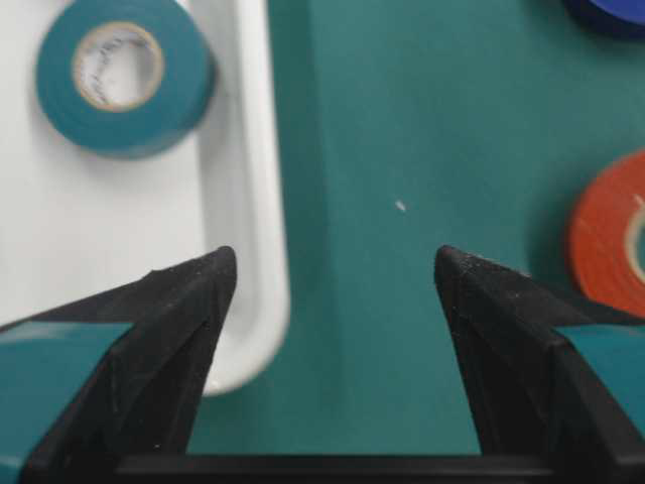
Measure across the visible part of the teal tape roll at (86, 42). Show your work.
Real size ≈ 7.3 cm
Edge pixels: (36, 78), (213, 78)
Apparent size = 213 - 36 = 177 px
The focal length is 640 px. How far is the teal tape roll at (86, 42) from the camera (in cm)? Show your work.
Depth = focal length · real size / apparent size = 640 · 7.3 / 177 = 26.4 cm
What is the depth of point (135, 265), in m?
0.272
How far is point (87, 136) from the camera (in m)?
0.260
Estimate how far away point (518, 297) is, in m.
0.107
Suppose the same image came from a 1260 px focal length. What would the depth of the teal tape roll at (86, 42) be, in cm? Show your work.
Depth = focal length · real size / apparent size = 1260 · 7.3 / 177 = 52.0 cm
